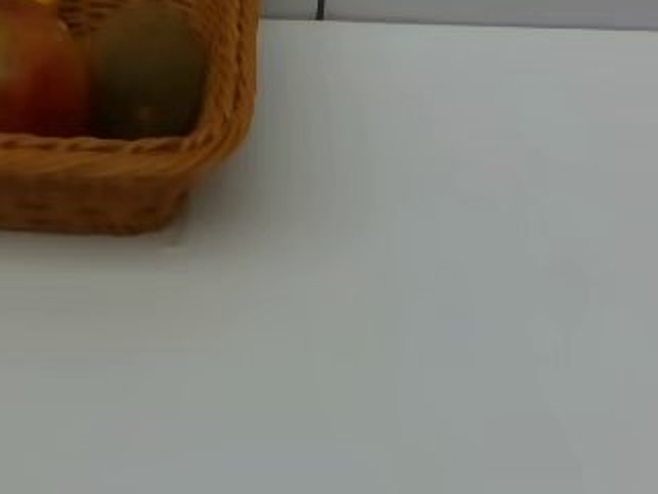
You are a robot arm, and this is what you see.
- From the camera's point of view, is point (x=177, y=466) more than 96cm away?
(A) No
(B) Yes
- (A)
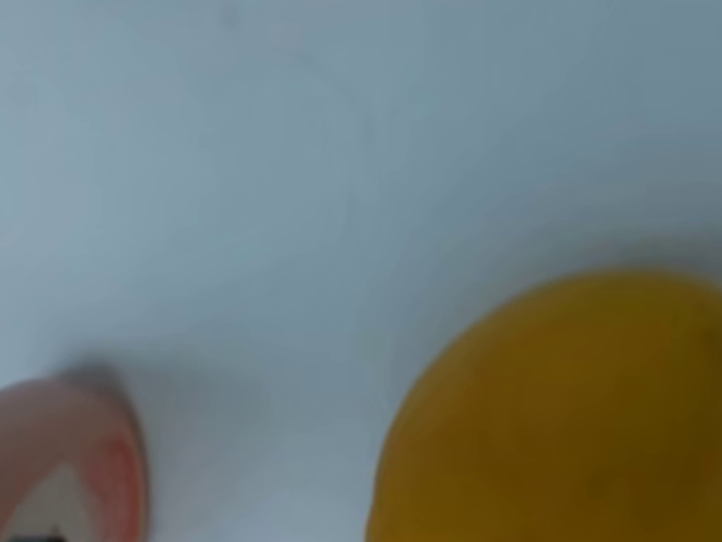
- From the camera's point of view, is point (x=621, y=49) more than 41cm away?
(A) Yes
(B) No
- (B)
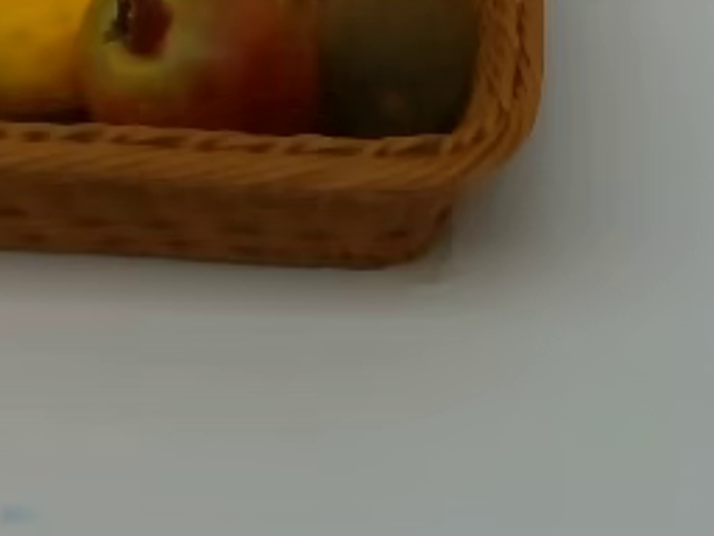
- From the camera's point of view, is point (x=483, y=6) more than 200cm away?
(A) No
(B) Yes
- (A)
